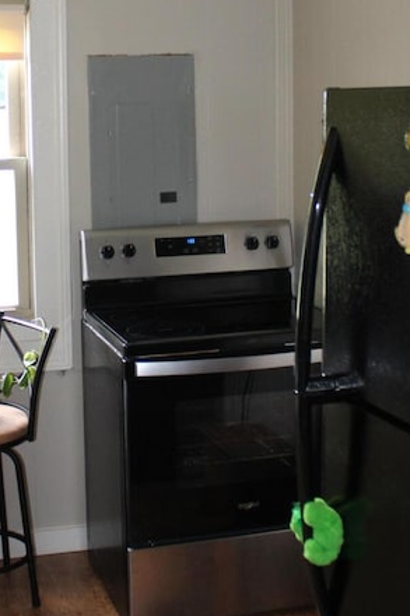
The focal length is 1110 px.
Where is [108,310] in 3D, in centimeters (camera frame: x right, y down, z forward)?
(-33, 1, 387)

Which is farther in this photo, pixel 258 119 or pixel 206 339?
pixel 258 119

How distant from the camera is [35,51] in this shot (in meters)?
3.75

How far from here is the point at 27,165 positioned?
153 inches

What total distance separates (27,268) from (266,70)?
113 cm

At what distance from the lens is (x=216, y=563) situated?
355 centimetres

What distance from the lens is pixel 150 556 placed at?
3.48m

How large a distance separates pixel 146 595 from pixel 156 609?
0.05 m

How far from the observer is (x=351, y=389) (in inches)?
79.1

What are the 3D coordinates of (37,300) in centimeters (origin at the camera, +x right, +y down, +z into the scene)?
(-59, -3, 391)

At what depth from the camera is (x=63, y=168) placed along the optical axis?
12.7 ft

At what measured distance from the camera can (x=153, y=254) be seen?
12.9 ft

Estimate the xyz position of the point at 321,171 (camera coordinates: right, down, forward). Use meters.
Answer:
(0.21, -0.24, 1.99)

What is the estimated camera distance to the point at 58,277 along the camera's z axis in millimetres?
3914

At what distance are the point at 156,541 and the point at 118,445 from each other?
12.1 inches

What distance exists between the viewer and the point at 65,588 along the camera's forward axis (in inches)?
150

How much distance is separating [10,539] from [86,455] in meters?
0.39

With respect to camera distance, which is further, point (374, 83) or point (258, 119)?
point (258, 119)

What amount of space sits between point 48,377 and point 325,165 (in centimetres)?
217

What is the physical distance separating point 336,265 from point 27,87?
205cm
